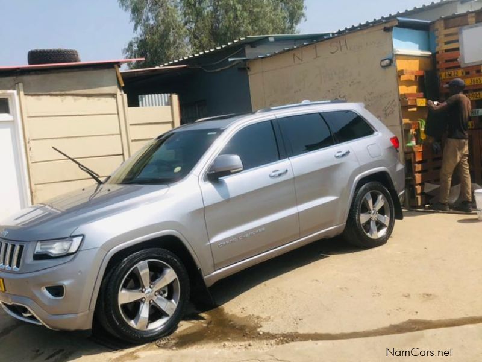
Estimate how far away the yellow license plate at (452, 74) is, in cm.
808.6
